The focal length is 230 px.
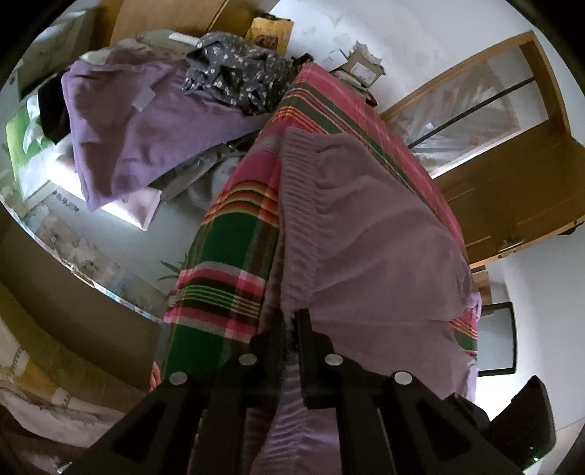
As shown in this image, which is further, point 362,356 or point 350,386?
point 362,356

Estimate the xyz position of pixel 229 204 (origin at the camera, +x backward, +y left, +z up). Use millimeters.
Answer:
(-142, 40, 35)

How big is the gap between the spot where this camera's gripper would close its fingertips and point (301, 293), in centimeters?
1.5

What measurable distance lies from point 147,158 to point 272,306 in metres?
0.20

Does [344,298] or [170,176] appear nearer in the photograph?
[344,298]

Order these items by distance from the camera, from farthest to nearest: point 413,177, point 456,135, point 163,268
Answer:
point 456,135 → point 413,177 → point 163,268

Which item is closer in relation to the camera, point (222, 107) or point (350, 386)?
point (350, 386)

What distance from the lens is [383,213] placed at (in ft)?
0.70

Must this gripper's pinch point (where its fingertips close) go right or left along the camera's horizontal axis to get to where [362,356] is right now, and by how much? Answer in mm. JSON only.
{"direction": "right", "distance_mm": 52}

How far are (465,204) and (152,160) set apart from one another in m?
1.69

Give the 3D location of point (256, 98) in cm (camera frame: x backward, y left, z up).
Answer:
(-29.8, 5.4, 25.9)

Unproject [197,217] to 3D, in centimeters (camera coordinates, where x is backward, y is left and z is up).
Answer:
(-24.7, 10.9, 4.7)

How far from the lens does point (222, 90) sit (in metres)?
0.25

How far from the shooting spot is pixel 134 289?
183 mm

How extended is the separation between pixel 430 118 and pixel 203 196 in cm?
179.2

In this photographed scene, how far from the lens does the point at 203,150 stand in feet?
0.81

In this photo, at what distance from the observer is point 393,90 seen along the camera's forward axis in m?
0.95

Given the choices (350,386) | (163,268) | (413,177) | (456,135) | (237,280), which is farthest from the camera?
(456,135)

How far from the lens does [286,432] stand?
9.3 cm

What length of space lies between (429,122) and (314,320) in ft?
6.11

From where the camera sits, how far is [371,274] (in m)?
0.17

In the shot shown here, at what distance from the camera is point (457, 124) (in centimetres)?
113.9

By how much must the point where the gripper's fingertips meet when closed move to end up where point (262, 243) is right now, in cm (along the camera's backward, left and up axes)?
(-0.8, 1.7, 4.3)

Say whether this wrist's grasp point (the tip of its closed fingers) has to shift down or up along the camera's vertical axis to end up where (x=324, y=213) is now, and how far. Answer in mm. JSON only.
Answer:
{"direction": "up", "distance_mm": 67}

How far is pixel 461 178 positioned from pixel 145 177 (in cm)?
196.8

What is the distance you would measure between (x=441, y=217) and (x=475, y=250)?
798 mm

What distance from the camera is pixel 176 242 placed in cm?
22.4
